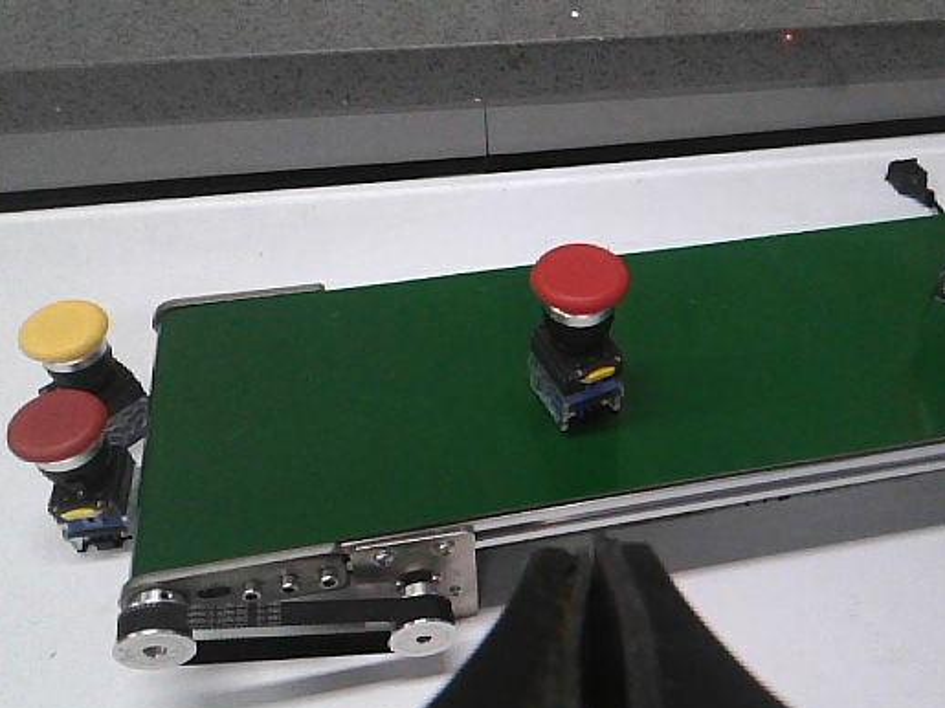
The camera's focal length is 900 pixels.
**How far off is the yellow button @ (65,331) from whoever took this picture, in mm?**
About 417 mm

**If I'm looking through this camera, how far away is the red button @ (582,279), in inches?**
About 13.6 in

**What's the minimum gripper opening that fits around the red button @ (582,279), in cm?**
About 3.7 cm

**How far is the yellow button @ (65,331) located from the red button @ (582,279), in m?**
About 0.249 m

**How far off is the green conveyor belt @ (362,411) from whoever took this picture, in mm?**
About 398 mm

